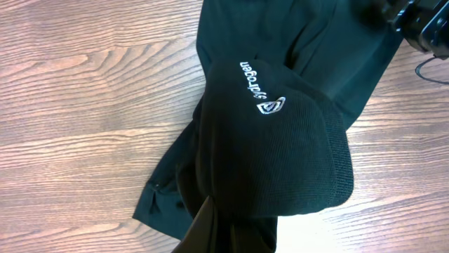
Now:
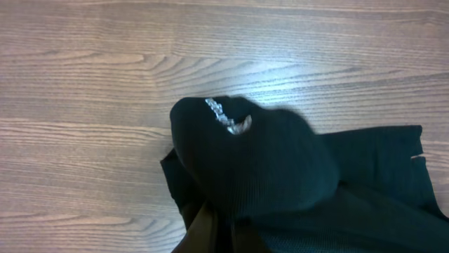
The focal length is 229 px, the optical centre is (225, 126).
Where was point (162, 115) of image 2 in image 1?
[123, 116]
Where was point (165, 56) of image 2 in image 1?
[110, 50]
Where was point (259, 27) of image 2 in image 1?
out of view
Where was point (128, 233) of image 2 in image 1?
[120, 237]
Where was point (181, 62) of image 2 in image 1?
[128, 54]
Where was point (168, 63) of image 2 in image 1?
[114, 58]
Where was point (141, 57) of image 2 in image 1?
[85, 58]
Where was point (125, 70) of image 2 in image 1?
[72, 75]
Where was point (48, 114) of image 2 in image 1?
[12, 136]
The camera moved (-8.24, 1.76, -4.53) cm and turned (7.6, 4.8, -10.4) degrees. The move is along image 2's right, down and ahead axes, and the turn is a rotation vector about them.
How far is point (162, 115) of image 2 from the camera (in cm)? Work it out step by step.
Match in image 1: (123, 116)
Lens distortion: small
With the camera's turn undone = (123, 116) rotated by (-7.6, -4.8, 10.4) degrees = (100, 126)
Parallax in x = 100 - 162 = -62 px
Pixels from centre = 100 - 225 = -125 px
Depth = (focal length * move right - pixels from centre * move ahead) / parallax = (229 * (-8.24) - (-125) * (-4.53)) / (-62) = (-1886.96 - 566.25) / (-62) = -2453.21 / (-62) = 39.6 cm
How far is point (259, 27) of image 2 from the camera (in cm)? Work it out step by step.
Match in image 1: out of view, so can't triangulate
Depth by eye ~ 38.7 cm
